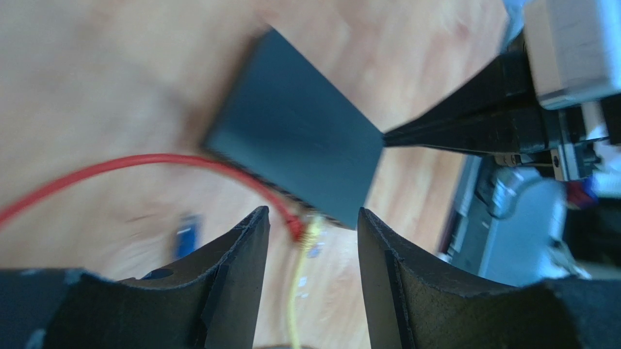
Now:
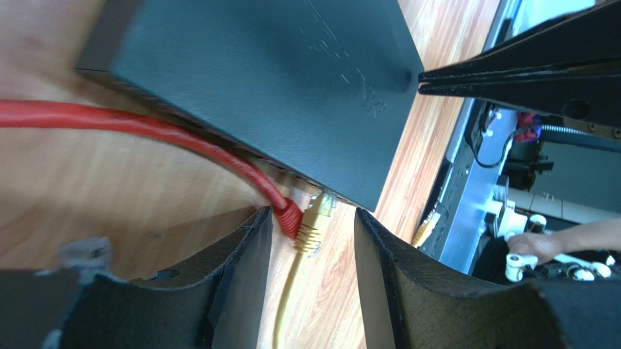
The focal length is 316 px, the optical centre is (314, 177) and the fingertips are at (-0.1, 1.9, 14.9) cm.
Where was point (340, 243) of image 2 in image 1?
[343, 260]
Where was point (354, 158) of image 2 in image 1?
[334, 190]
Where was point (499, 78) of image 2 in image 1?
[426, 130]
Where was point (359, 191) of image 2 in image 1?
[342, 211]
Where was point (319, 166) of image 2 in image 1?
[308, 189]
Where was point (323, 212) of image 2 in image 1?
[317, 222]
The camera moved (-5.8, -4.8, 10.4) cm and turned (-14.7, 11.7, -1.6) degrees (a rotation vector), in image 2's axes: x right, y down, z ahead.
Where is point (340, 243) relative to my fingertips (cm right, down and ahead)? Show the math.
Match in image 1: (343, 260)
Lens distortion: small
Corrected for the turn = (343, 260) rotated by (14.7, -11.7, 1.6) degrees = (277, 177)
Parallax in y = 177 − 243 = -66 px
Pixels from centre = 177 − 177 = 0 px
Depth = (focal length × move down − pixels from centre × move ahead) / parallax = (316 × (-4.8) − 0 × 10.4) / (-66) = (-1516.8 − 0) / (-66) = -1516.8 / (-66) = 23.0 cm
Right of the camera = (x − centre x) × depth / focal length = (340 − 314) × 23.0 / 316 = 1.9 cm
Down from the camera = (y − centre y) × depth / focal length = (243 − 177) × 23.0 / 316 = 4.8 cm
Offset = (right, down, depth) − fingertips = (1.9, 4.8, 23.0) − (-0.1, 1.9, 14.9) = (2.0, 2.9, 8.1) cm
Would the fingertips close on that exact spot? no
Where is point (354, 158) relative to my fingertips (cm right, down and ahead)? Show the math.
Match in image 1: (334, 190)
Lens distortion: small
Corrected for the turn = (334, 190) rotated by (14.7, -11.7, 1.6) degrees = (269, 107)
Parallax in x = 269 − 354 = -85 px
Pixels from centre = 269 − 314 = -45 px
Depth = (focal length × move right − pixels from centre × move ahead) / parallax = (316 × (-5.8) − (-45) × 10.4) / (-85) = (-1832.8 − (-468)) / (-85) = -1364.8 / (-85) = 16.1 cm
Right of the camera = (x − centre x) × depth / focal length = (354 − 314) × 16.1 / 316 = 2.0 cm
Down from the camera = (y − centre y) × depth / focal length = (158 − 177) × 16.1 / 316 = -1.0 cm
Offset = (right, down, depth) − fingertips = (2.0, -1.0, 16.1) − (-0.1, 1.9, 14.9) = (2.1, -2.9, 1.2) cm
Would the fingertips close on that exact spot? no
